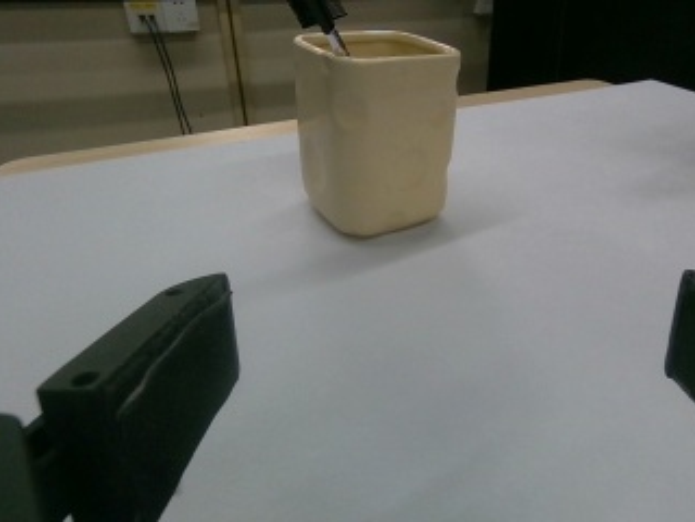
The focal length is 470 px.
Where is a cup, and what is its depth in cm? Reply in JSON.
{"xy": [376, 96], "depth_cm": 24.7}
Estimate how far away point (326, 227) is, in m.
0.313
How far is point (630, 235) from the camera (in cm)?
32.2
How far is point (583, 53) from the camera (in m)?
1.410
